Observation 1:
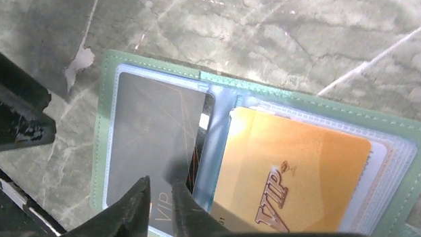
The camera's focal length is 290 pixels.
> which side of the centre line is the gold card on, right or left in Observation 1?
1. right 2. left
1.
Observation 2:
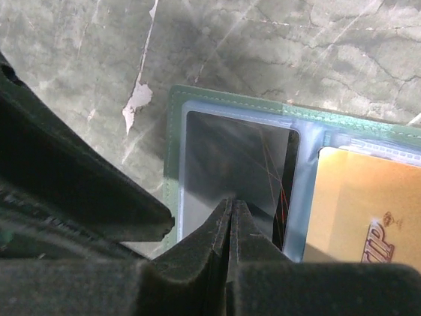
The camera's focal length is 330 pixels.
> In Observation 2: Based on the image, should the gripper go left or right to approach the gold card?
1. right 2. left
1.
